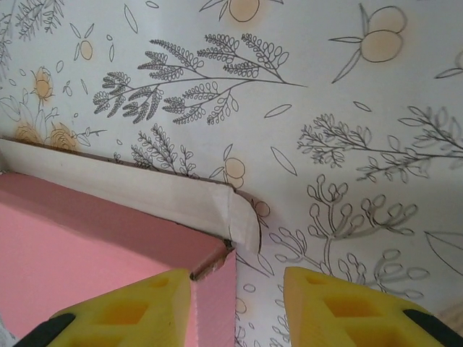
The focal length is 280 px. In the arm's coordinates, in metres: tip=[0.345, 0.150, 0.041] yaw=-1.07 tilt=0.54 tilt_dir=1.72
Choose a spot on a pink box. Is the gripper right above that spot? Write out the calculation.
Pink box: at (74, 246)
Spot straight below the gripper: (271, 241)
Gap right in the picture ≈ -0.092 m
Gap up in the picture ≈ -0.011 m
Picture right, in the arm's axes = (cos(yaw), sin(yaw)) = (cos(-1.07), sin(-1.07)) = (0.480, -0.877)
Picture up, in the arm's axes = (-sin(yaw), cos(yaw)) = (0.877, 0.480)
Move = gap right × picture right + gap up × picture up = -0.092 × (0.480, -0.877) + (-0.011) × (0.877, 0.480) = (-0.054, 0.075) m
Goal = tip + move = (0.345, 0.150) + (-0.054, 0.075) = (0.291, 0.225) m
Length of the move = √((-0.054)² + 0.075²) = 0.092 m
Lined up (within 0.02 m)? 0.092 ≥ 0.02, so no
